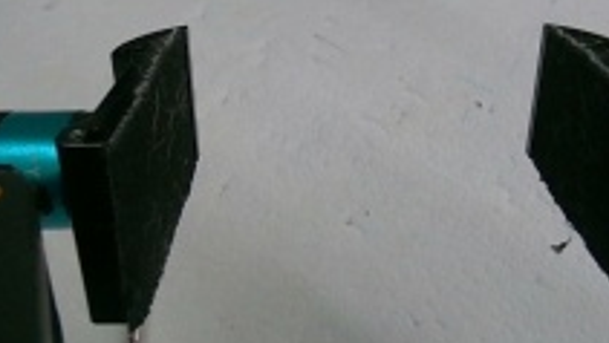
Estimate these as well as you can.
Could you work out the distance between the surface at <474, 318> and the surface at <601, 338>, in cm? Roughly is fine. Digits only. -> 3
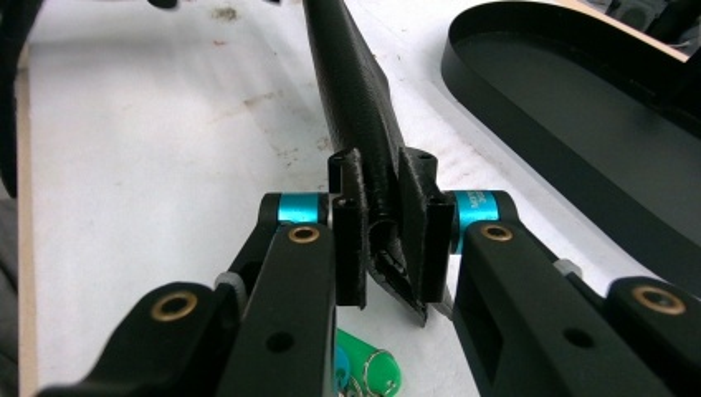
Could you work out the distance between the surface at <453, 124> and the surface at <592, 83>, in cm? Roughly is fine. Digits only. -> 14
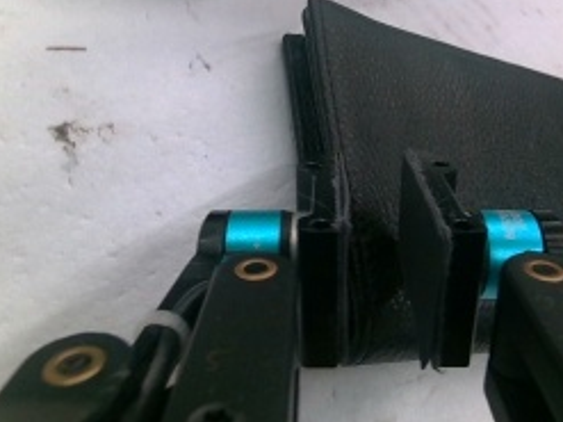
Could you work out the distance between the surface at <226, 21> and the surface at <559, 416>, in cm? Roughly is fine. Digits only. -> 13
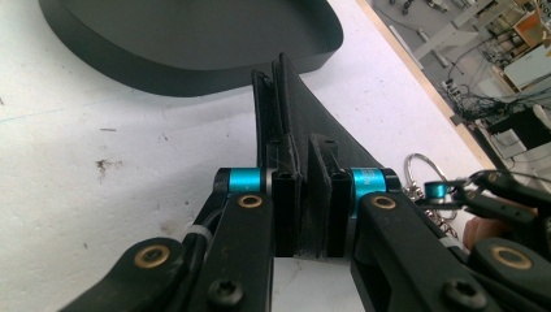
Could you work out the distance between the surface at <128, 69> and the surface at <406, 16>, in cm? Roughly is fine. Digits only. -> 350
